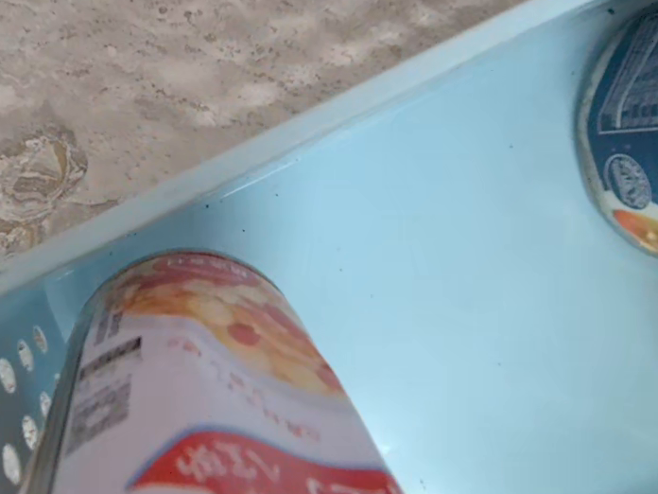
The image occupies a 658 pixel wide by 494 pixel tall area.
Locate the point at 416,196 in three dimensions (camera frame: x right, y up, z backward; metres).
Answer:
(0.027, 0.016, -0.219)

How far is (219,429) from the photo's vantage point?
0.077m

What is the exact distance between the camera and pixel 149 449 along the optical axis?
73 mm

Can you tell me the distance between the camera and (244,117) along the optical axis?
205mm

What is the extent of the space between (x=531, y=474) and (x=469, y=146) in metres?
0.107

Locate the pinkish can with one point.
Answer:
[187,396]

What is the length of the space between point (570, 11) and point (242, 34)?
10.1cm

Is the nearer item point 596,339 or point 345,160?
point 345,160

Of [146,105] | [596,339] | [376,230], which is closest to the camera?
[146,105]

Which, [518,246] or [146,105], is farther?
[518,246]

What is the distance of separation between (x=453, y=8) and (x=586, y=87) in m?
0.050

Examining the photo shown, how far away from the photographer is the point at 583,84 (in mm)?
227

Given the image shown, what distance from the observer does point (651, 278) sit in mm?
242

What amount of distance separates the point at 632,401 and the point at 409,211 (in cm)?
10.0

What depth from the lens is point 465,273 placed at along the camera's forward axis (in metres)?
0.227

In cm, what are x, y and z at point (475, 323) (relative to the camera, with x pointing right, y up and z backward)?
(4.7, -2.3, -23.0)

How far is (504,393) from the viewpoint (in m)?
0.235

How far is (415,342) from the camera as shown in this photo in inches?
8.88
